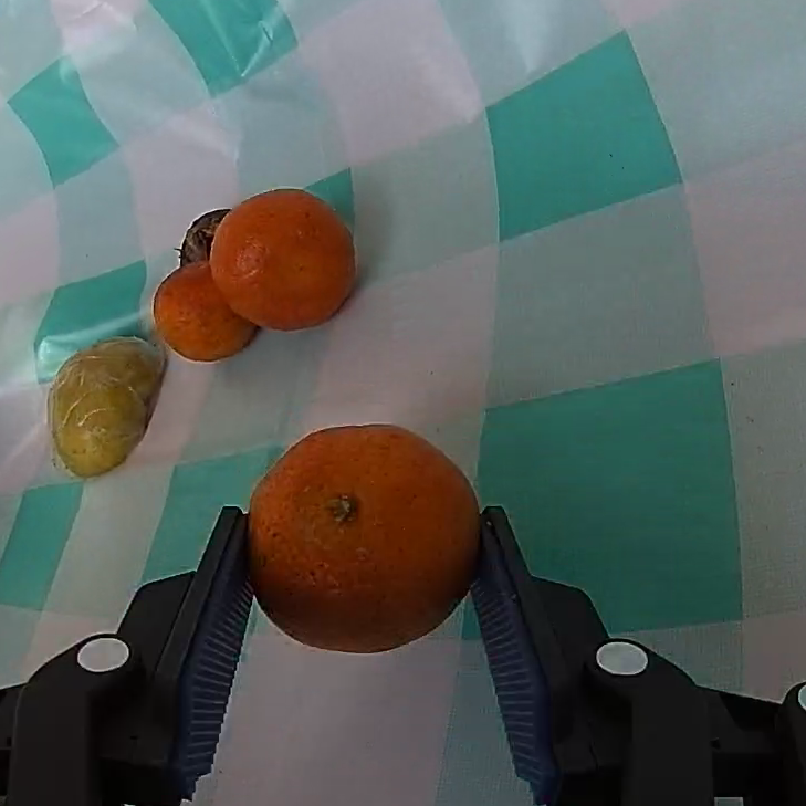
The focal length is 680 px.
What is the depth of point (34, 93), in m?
0.298
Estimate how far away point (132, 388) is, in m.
0.249
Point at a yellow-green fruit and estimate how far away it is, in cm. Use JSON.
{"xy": [101, 398], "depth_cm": 24.4}
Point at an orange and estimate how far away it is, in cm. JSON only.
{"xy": [365, 523], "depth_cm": 10.3}
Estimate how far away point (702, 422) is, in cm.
12.4
